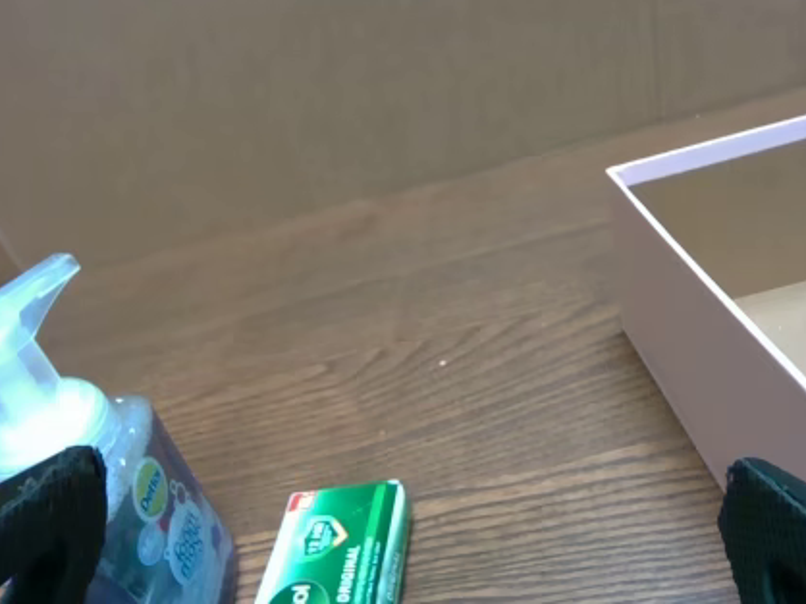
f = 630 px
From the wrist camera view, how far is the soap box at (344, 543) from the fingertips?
Around 18.4 centimetres to the soap box at (344, 543).
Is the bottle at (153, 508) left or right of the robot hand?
Left for the bottle at (153, 508).
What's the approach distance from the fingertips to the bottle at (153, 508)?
Roughly 9.6 centimetres ahead of the tips.
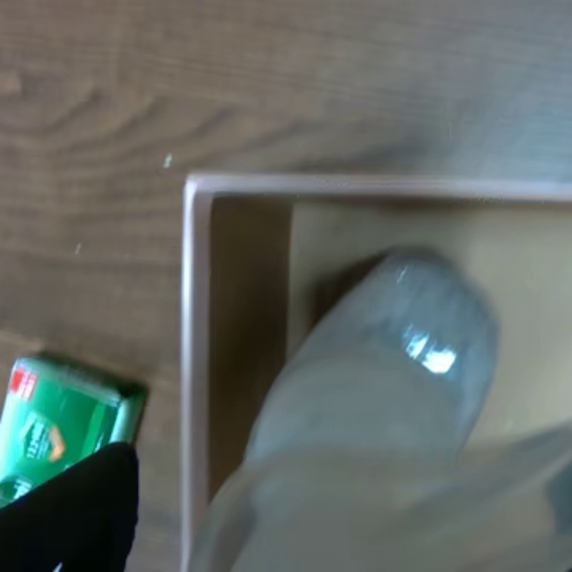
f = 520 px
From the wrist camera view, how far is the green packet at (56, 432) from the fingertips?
Around 18.4 centimetres to the green packet at (56, 432).
